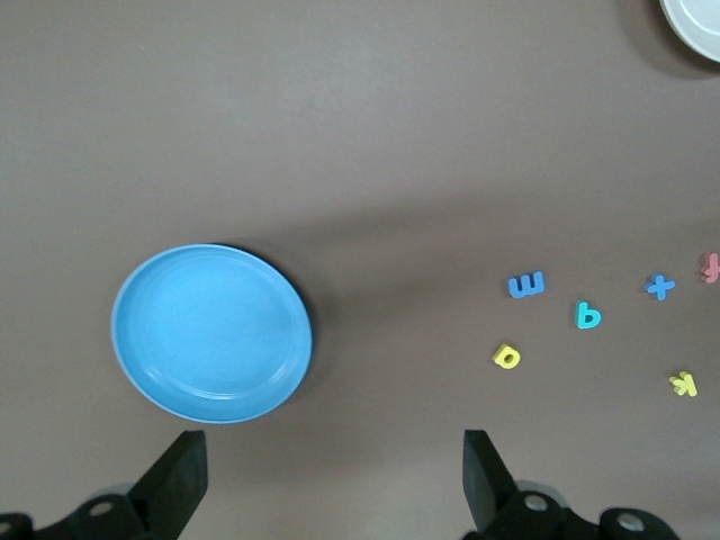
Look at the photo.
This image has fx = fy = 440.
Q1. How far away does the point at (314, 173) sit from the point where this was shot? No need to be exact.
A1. 422 mm.

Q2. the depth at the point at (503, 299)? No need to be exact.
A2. 469 mm.

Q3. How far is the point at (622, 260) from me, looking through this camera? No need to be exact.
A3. 463 mm.

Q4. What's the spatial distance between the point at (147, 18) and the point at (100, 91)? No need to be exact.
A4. 78 mm.

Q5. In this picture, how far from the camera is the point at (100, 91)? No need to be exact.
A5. 392 mm.

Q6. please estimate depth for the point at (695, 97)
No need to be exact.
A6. 420 mm.

